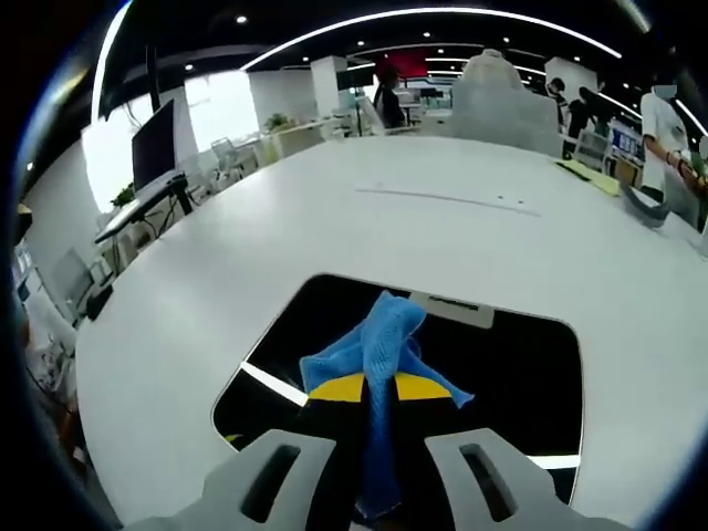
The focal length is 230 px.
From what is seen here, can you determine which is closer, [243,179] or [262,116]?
[243,179]

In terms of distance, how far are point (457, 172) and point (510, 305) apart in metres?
0.34

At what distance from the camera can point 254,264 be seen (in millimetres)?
244

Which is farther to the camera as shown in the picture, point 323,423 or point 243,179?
point 243,179

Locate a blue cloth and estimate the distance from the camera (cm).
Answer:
[378, 332], 11.8 cm

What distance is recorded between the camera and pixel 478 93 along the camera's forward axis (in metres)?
0.65

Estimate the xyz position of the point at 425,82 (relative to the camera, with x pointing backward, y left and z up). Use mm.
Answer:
(-5283, -1742, 5834)

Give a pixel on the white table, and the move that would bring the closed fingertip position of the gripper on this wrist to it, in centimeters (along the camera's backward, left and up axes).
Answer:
(443, 210), offset (-16.2, -8.6, 13.6)

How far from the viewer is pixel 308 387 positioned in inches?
4.87

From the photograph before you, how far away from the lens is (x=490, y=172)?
1.339 feet

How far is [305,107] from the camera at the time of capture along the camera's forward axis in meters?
5.08

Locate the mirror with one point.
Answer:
(520,375)

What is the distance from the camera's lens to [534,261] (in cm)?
19.4

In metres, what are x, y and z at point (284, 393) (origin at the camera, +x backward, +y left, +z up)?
(-0.125, 0.052, -0.076)

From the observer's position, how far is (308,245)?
25.9cm

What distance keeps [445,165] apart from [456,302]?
0.40m

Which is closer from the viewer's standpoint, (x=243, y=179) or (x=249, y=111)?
(x=243, y=179)

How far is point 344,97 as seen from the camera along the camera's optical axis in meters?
4.58

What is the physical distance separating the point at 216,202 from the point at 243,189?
0.08 metres

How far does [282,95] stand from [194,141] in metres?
2.62
